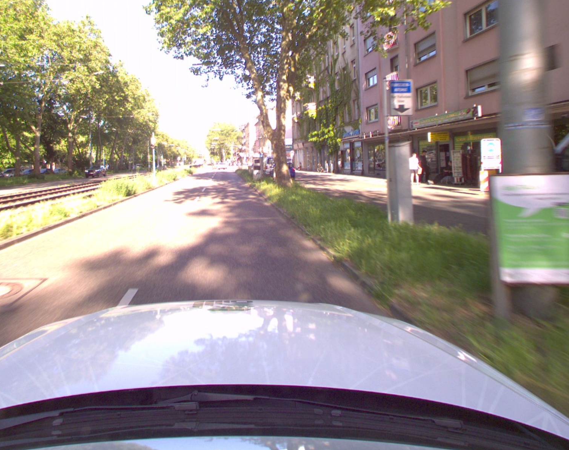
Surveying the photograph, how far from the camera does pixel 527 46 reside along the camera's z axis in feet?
10.7

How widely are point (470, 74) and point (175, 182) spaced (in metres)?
20.0

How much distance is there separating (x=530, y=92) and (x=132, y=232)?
23.5 ft

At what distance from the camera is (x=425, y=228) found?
663 centimetres

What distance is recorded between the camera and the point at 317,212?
348 inches

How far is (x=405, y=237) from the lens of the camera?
5.74 metres

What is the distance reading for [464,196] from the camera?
15.6 metres

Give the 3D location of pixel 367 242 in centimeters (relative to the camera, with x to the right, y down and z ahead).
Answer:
(114, 22, 577)

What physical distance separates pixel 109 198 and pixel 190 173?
31.5 meters

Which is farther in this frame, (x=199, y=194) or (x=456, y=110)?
(x=456, y=110)

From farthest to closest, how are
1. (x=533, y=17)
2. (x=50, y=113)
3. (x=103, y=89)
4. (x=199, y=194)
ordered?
(x=50, y=113)
(x=103, y=89)
(x=199, y=194)
(x=533, y=17)

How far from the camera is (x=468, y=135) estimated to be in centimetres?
2035

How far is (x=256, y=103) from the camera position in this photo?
68.6 ft

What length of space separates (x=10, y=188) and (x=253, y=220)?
29904 millimetres

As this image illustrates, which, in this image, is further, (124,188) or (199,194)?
(199,194)

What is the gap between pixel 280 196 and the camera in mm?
12552

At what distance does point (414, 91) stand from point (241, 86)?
1714 centimetres

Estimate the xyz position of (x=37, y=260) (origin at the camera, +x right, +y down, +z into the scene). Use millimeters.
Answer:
(-4039, 627, 5573)

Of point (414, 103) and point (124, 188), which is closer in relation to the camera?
point (414, 103)

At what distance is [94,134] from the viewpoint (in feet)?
198

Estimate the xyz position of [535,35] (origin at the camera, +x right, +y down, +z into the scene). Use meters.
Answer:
(2.04, -1.55, 3.24)

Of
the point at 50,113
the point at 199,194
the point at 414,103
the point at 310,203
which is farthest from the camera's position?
the point at 50,113

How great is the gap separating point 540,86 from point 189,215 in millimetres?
8735
